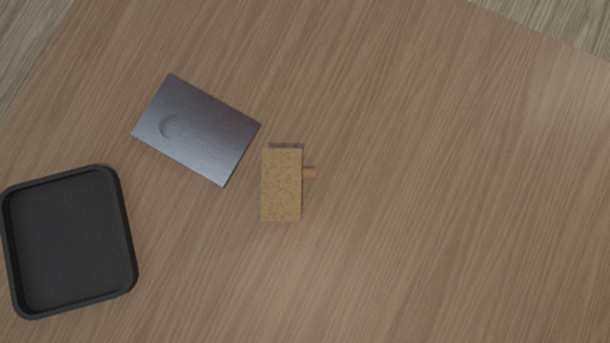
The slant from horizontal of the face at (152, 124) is 0°.
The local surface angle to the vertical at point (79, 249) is 90°.
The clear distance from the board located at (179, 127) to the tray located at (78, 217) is 4.9 cm.
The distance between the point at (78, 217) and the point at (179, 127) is 16.6 cm.
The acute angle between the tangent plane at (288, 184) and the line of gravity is 90°.
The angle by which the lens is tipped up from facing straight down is 7°.
